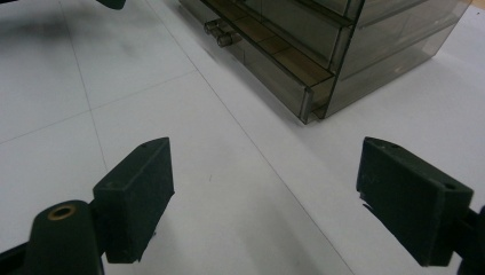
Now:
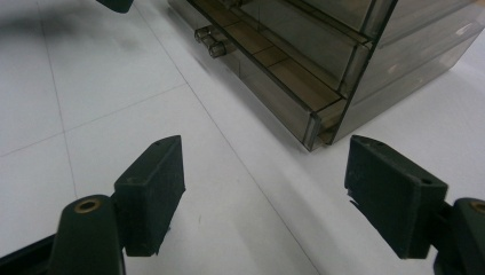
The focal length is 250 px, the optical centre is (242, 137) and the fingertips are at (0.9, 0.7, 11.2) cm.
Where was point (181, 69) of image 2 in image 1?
[191, 58]
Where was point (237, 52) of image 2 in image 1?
[242, 42]
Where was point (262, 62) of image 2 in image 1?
[264, 48]
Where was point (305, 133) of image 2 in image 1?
[301, 107]
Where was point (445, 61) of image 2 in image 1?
[426, 49]
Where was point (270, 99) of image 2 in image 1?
[271, 81]
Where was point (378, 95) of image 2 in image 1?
[363, 74]
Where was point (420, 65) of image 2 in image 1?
[401, 49]
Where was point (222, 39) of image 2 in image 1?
[229, 30]
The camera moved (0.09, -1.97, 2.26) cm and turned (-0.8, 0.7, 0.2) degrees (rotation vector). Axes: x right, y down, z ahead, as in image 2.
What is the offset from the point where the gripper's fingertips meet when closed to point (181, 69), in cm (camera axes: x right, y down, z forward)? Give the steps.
Match in image 1: (191, 58)
Lens distortion: small
Corrected for the turn = (191, 58) rotated by (0.8, -0.7, -0.2) degrees = (187, 54)
Disparity in y = 54 - 69 = -15 px
Pixels from centre = 54 - 137 = -83 px
Depth = (focal length · move down - pixels from centre · move ahead) / disparity = (250 · (-1.97) - (-83) · 2.26) / (-15) = (-492.5 - (-187.58)) / (-15) = -304.92 / (-15) = 20.3 cm
Right of the camera = (x - centre x) · depth / focal length = (181 - 242) · 20.3 / 250 = -5.0 cm
Down from the camera = (y - centre y) · depth / focal length = (69 - 137) · 20.3 / 250 = -5.5 cm
From the fingertips = (right, down, depth) - fingertips = (-5.0, -5.5, 20.3) - (0.9, 0.7, 11.2) = (-5.9, -6.2, 9.1) cm
Would the fingertips close on that exact spot? no
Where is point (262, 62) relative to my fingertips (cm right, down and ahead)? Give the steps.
Match in image 1: (264, 48)
Lens distortion: small
Corrected for the turn = (264, 48) rotated by (0.8, -0.7, -0.2) degrees = (261, 44)
Disparity in y = 44 - 62 = -18 px
Pixels from centre = 44 - 137 = -93 px
Depth = (focal length · move down - pixels from centre · move ahead) / disparity = (250 · (-1.97) - (-93) · 2.26) / (-18) = (-492.5 - (-210.18)) / (-18) = -282.32 / (-18) = 15.7 cm
Right of the camera = (x - centre x) · depth / focal length = (262 - 242) · 15.7 / 250 = 1.3 cm
Down from the camera = (y - centre y) · depth / focal length = (62 - 137) · 15.7 / 250 = -4.7 cm
From the fingertips = (right, down, depth) - fingertips = (1.3, -4.7, 15.7) - (0.9, 0.7, 11.2) = (0.4, -5.4, 4.5) cm
Would the fingertips close on that exact spot? no
